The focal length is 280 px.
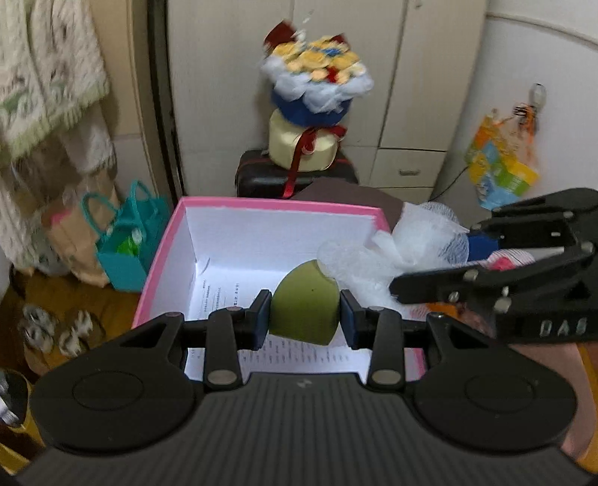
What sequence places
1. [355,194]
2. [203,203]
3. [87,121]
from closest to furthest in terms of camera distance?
[203,203], [355,194], [87,121]

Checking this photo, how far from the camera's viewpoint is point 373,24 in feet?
2.039

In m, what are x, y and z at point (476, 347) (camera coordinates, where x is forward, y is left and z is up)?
(0.071, -0.056, -0.034)

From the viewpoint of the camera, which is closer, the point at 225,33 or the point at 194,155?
the point at 225,33

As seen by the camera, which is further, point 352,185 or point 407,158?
point 407,158

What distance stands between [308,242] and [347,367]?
139 mm

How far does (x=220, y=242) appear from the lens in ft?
0.990

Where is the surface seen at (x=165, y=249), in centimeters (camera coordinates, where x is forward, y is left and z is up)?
(22.2, 11.4, -0.7)

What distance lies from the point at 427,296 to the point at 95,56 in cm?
96.2

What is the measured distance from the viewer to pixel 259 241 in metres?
0.301

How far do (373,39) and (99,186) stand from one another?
1.015m

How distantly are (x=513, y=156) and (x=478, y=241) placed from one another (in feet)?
2.181

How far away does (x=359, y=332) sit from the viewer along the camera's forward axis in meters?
0.104

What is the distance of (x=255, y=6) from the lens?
0.547 metres

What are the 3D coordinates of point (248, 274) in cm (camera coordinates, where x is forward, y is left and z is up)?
(33.2, 6.0, -3.8)

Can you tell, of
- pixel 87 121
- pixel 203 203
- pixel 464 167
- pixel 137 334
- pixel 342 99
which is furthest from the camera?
pixel 464 167

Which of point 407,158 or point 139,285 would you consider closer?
point 139,285

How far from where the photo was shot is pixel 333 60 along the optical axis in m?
0.516

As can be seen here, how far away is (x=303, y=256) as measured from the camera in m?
0.318

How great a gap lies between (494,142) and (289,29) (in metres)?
0.658

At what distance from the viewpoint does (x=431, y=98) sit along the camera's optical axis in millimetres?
824

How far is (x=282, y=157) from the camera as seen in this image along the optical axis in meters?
0.720

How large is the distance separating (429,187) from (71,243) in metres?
1.422
